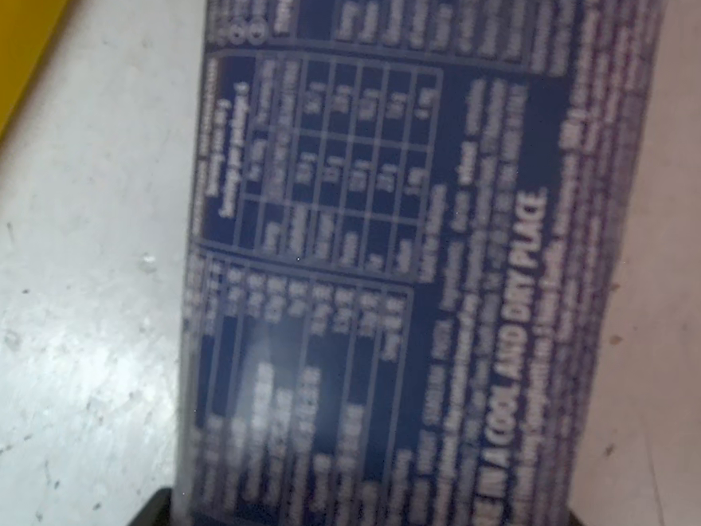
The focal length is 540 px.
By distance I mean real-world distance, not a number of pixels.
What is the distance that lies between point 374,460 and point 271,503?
0.014 m

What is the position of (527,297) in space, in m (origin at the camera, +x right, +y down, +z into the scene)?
(0.021, 0.004, 0.065)

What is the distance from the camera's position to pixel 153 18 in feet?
0.331

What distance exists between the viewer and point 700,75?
0.340 ft

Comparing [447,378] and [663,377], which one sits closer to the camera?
[447,378]

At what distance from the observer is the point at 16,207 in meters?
0.107

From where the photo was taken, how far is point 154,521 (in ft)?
0.285

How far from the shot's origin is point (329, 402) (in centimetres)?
6.8

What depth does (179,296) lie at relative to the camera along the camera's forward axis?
0.109 metres

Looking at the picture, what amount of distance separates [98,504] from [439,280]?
0.304 ft

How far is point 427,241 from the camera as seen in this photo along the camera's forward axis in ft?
0.212

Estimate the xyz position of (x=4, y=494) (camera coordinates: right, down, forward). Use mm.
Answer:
(-72, 45, 115)

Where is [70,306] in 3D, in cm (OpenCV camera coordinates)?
(-5.7, 0.8, 11.0)

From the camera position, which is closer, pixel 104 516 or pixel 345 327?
pixel 345 327

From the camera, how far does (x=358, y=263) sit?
0.216 ft

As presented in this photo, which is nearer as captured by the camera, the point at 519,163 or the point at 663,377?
the point at 519,163

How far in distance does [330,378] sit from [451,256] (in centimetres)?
2.0

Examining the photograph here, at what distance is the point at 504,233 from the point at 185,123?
6.9 cm

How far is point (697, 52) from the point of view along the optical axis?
0.103 m
